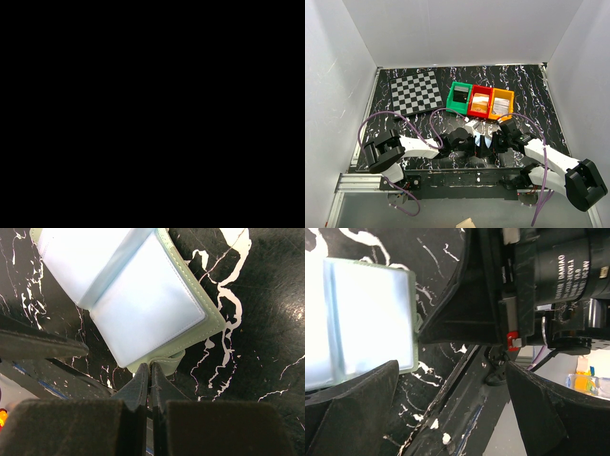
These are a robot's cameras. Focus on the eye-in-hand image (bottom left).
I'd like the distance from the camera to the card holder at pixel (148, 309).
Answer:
About 13.1 cm
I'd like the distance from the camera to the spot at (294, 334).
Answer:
About 10.8 cm
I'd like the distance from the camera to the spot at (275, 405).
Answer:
About 13.3 cm
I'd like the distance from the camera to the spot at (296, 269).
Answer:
About 9.5 cm
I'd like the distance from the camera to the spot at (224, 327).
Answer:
About 11.2 cm
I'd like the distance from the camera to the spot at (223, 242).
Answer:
About 10.5 cm
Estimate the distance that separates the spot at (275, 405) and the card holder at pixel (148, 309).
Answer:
About 11.5 cm
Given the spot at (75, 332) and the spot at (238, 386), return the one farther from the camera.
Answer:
The spot at (75, 332)
